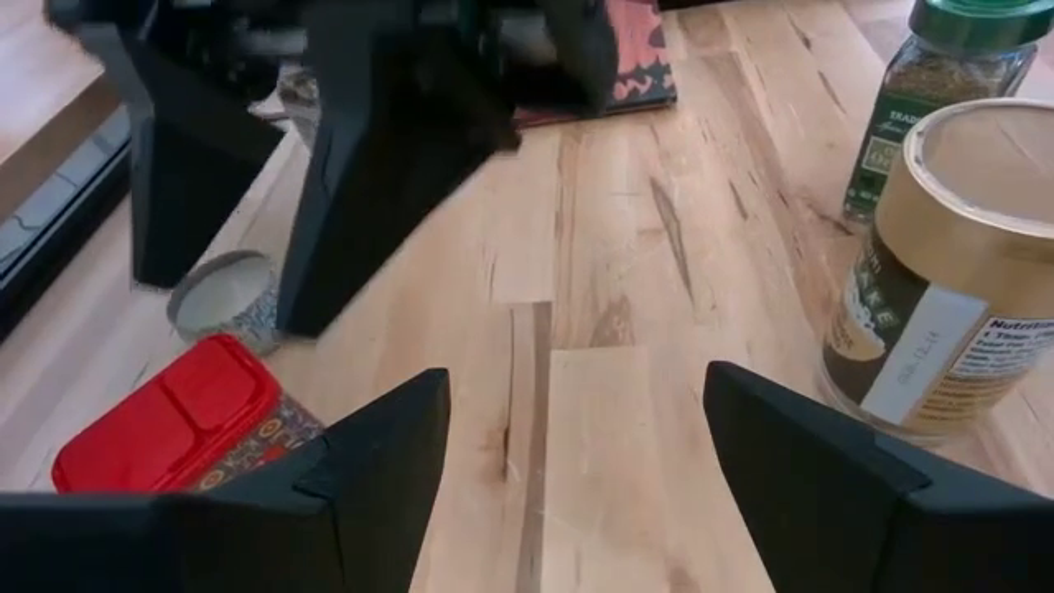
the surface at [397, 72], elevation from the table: 0.16 meters
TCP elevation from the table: 0.12 meters
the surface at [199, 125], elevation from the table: 0.14 meters
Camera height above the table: 0.21 meters
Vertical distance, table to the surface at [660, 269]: 0.00 meters
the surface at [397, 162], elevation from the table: 0.14 meters
